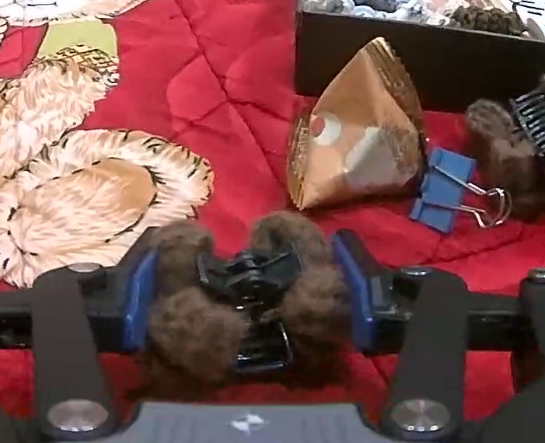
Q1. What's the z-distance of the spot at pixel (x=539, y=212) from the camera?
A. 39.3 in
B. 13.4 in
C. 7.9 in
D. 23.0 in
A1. C. 7.9 in

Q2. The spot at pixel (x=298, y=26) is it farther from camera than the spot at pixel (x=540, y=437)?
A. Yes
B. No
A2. A. Yes

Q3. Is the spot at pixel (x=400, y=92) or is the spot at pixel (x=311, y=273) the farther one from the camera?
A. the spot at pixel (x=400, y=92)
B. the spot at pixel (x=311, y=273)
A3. A. the spot at pixel (x=400, y=92)

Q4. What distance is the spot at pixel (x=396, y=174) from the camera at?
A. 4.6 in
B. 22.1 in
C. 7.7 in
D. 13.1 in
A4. C. 7.7 in

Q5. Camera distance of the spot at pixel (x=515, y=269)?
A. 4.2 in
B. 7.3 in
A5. B. 7.3 in

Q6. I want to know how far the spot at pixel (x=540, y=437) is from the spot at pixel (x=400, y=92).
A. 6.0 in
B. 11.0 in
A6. A. 6.0 in

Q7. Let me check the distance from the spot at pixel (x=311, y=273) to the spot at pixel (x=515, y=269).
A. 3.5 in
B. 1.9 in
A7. A. 3.5 in

